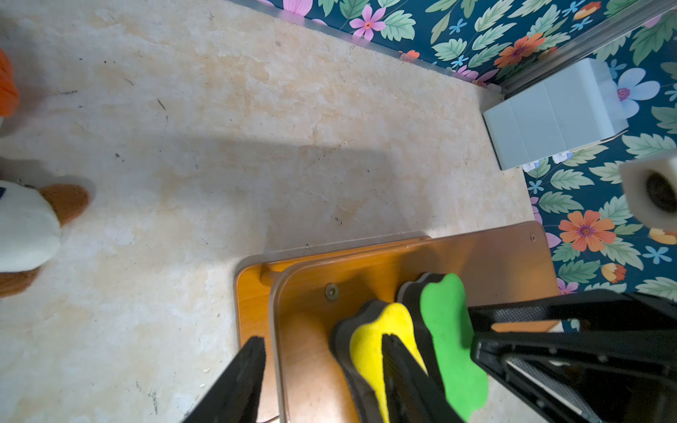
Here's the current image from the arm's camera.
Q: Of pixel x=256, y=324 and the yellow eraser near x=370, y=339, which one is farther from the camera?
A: Pixel x=256, y=324
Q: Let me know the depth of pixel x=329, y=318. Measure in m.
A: Approximately 0.120 m
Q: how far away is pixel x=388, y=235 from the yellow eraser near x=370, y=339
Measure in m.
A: Approximately 0.247 m
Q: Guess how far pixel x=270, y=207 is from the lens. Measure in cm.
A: Approximately 26.7 cm
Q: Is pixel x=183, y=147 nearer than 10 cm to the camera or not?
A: Nope
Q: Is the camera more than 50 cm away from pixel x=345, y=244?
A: Nope
